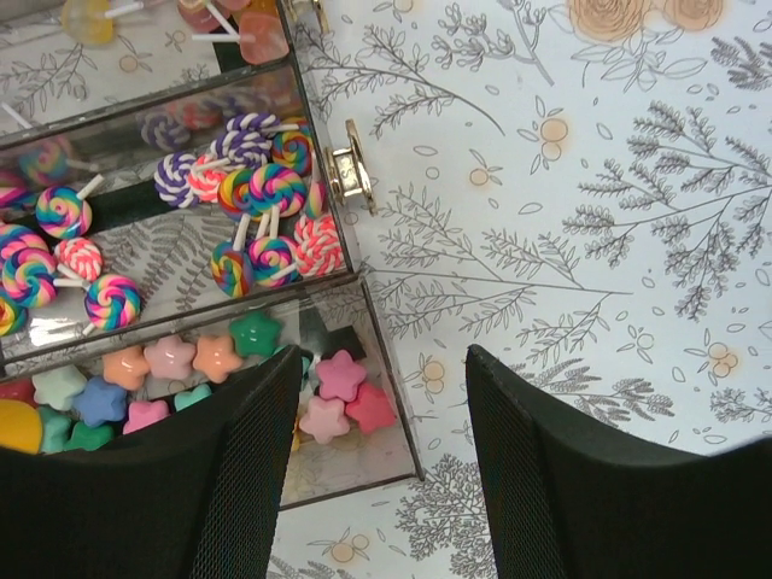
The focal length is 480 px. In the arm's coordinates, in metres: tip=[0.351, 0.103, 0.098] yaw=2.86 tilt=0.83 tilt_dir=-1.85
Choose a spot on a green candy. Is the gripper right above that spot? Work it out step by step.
Green candy: at (256, 332)
Spot straight below the gripper: (386, 325)
Offset right in the image ≈ -0.061 m
Offset up in the image ≈ -0.002 m
Image right, in the arm's axes = (cos(yaw), sin(yaw)) = (cos(2.86), sin(2.86)) = (-0.961, 0.278)
Image up, in the arm's axes = (-sin(yaw), cos(yaw)) = (-0.278, -0.961)
Move = offset right × image right + offset up × image up = -0.061 × (-0.961, 0.278) + (-0.002) × (-0.278, -0.961) = (0.059, -0.015) m
New position = tip + move = (0.351, 0.103) + (0.059, -0.015) = (0.410, 0.088) m
Length of the move = √(0.059² + (-0.015)²) = 0.061 m
Lined up (within 0.02 m)? 0.061 ≥ 0.02, so no
